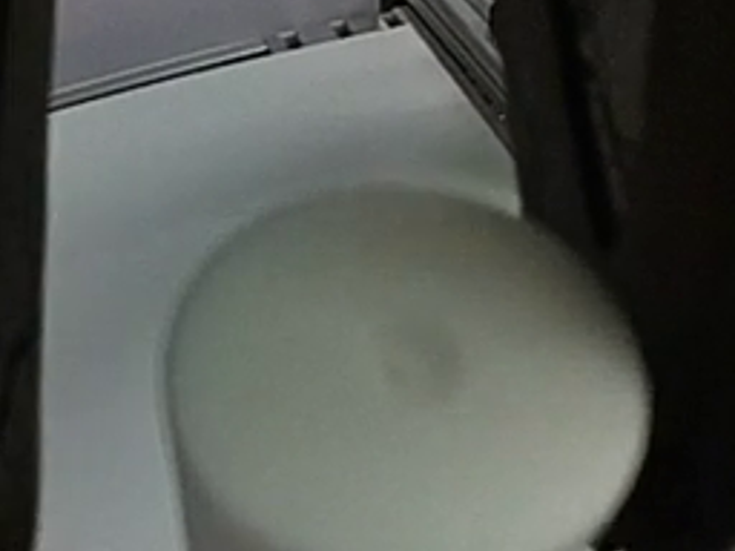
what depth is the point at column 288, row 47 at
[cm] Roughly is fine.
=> 54cm
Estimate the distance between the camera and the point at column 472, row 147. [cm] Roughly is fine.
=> 44cm
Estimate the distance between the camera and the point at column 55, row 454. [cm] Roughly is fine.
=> 33cm
